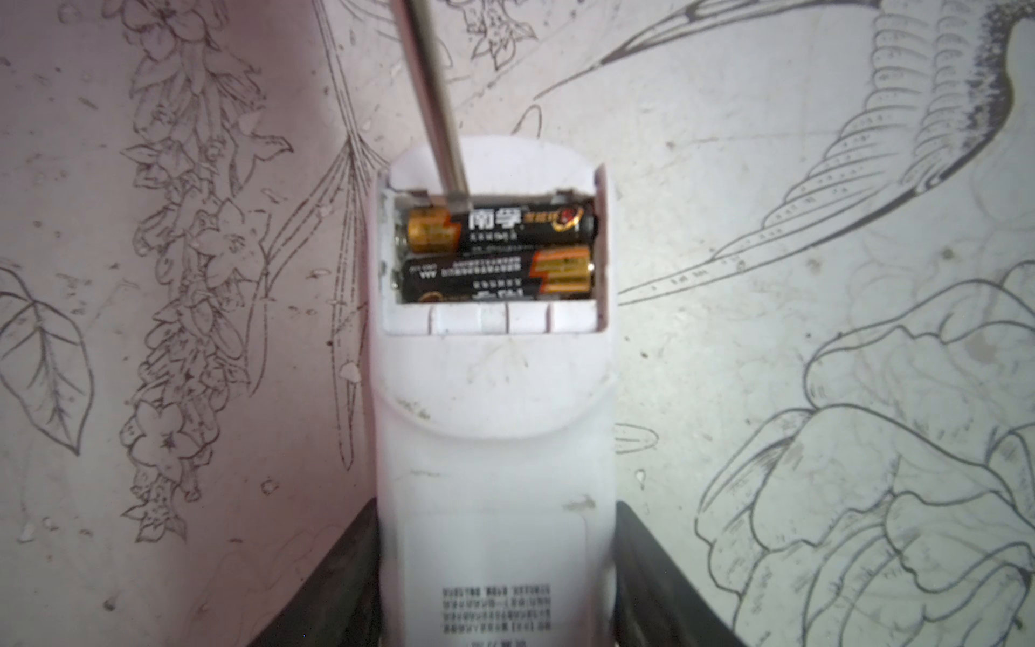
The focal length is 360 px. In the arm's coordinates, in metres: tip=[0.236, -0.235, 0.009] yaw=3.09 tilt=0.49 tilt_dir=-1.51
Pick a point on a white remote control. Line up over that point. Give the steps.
White remote control: pixel (492, 448)
Where the gripper would land: (493, 526)
Gap right in the picture ≈ 0.001 m
Gap up in the picture ≈ 0.024 m
Picture right, in the arm's axes = (cos(yaw), sin(yaw)) = (cos(3.09), sin(3.09)) = (-0.999, 0.052)
Picture up, in the arm's axes = (-sin(yaw), cos(yaw)) = (-0.052, -0.999)
Move = gap right · picture right + gap up · picture up = 0.001 · (-0.999, 0.052) + 0.024 · (-0.052, -0.999) = (-0.002, -0.024) m
New position = tip + move = (0.236, -0.235) + (-0.002, -0.024) = (0.234, -0.259) m
Length of the move = √((-0.002)² + (-0.024)²) = 0.024 m
Already lined up (within 0.02 m)? 0.024 ≥ 0.02, so no
